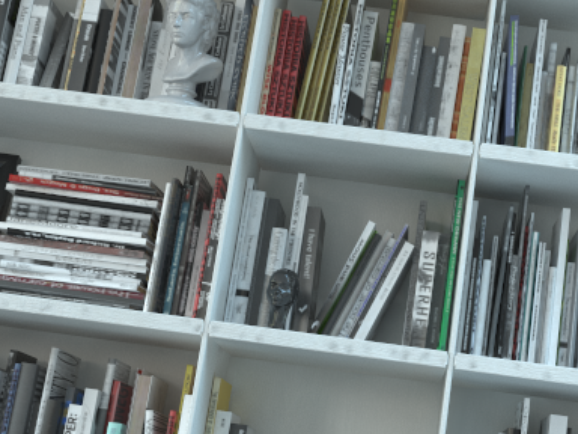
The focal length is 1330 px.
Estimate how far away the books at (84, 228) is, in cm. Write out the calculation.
Edges: (0, 223), (149, 228)
Real size ≈ 28.5 cm
Size in the image = √((149 - 0)² + (228 - 223)²) = 149 px
Depth = focal length × real size / size in the image = 1330 × 28.5 / 149 = 254.4 cm
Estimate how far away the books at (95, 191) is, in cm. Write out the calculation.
Edges: (9, 179), (161, 197)
Real size ≈ 29.0 cm
Size in the image = √((161 - 9)² + (197 - 179)²) = 153 px
Depth = focal length × real size / size in the image = 1330 × 29.0 / 153 = 252.1 cm
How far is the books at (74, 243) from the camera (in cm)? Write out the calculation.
Edges: (0, 235), (152, 251)
Real size ≈ 29.4 cm
Size in the image = √((152 - 0)² + (251 - 235)²) = 153 px
Depth = focal length × real size / size in the image = 1330 × 29.4 / 153 = 255.6 cm
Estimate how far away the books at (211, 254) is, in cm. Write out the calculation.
Edges: (223, 177), (199, 317)
Real size ≈ 26.5 cm
Size in the image = √((223 - 199)² + (317 - 177)²) = 142 px
Depth = focal length × real size / size in the image = 1330 × 26.5 / 142 = 248.2 cm
